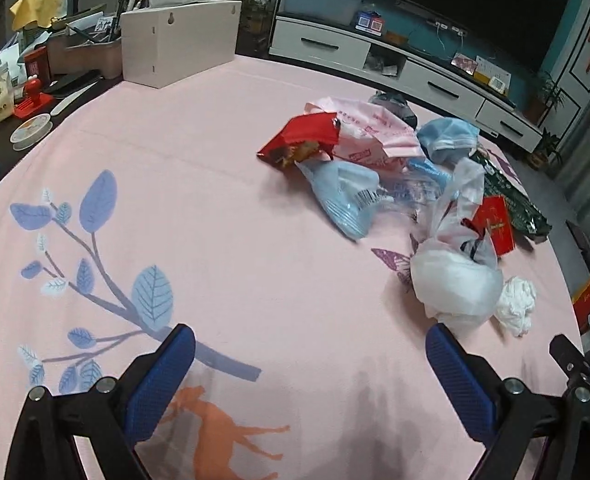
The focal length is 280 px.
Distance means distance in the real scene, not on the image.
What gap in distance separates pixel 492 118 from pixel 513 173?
1.606 metres

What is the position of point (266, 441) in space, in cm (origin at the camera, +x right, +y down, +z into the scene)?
(-1.5, 9.7, 11.2)

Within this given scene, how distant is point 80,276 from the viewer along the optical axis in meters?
0.143

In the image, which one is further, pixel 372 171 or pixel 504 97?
pixel 504 97

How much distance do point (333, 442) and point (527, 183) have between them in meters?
2.094

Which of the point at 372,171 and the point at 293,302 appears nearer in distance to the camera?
the point at 293,302

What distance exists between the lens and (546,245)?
270 millimetres

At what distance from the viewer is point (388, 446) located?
11.6 cm

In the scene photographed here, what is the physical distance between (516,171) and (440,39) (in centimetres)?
105.3

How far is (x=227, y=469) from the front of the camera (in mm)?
99

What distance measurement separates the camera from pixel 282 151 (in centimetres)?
23.3

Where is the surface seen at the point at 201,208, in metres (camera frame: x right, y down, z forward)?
(-0.068, -0.023, 0.197)

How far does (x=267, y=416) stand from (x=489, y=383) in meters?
0.103

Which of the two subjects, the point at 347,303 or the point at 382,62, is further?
the point at 382,62

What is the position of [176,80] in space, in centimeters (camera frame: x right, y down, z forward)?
(-17.5, -23.1, 33.9)

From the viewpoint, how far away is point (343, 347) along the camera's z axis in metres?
0.152

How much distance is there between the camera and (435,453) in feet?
0.373

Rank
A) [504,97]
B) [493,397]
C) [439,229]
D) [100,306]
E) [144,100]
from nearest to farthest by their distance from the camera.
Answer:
[493,397] < [100,306] < [439,229] < [144,100] < [504,97]

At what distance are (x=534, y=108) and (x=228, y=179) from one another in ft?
7.875

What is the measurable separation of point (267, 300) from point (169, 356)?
0.081m

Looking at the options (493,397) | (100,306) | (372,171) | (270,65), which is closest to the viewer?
(493,397)

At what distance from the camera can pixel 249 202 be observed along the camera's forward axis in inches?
8.28

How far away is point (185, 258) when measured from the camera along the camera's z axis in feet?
0.555
